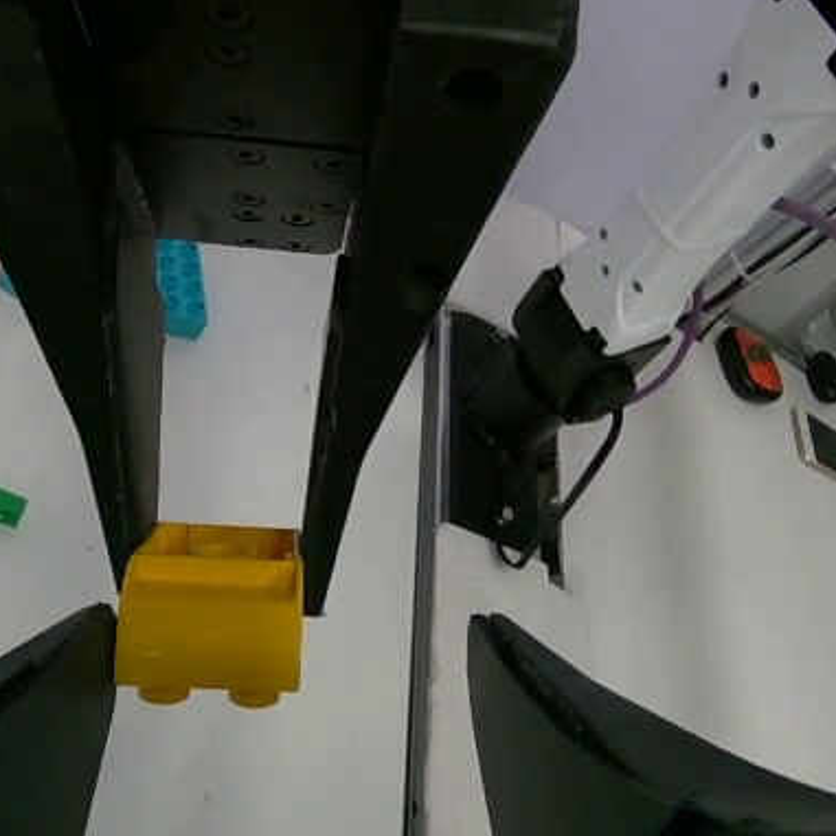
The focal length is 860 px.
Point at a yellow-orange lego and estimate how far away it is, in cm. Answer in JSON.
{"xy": [211, 595], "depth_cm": 14.7}
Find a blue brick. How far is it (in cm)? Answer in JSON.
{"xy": [183, 306], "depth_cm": 51.8}
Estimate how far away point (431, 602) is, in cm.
53.2
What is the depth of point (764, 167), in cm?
39.2
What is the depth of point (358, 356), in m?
0.137
